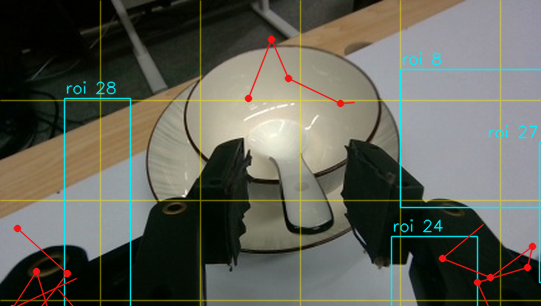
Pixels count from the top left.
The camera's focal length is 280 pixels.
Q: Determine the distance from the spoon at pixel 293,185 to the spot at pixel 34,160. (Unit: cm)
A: The distance is about 29.3 centimetres.
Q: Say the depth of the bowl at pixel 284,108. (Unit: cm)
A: It's about 21.2 centimetres away.
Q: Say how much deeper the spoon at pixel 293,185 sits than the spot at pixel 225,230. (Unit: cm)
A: 3.5 centimetres farther.
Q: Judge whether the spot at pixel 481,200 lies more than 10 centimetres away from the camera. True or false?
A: True
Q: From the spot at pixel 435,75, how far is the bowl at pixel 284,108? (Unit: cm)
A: Roughly 17.2 centimetres.
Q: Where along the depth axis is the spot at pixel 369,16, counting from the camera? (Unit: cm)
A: I'd estimate 39.4 centimetres.
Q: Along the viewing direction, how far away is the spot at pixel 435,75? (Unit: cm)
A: Somewhere near 27.5 centimetres.
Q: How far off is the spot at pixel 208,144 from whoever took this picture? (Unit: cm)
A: 17.2 centimetres from the camera.
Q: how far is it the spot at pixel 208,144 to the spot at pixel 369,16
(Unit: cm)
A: I'd say 34.4 centimetres.
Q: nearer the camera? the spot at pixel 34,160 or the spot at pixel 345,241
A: I'd say the spot at pixel 345,241.
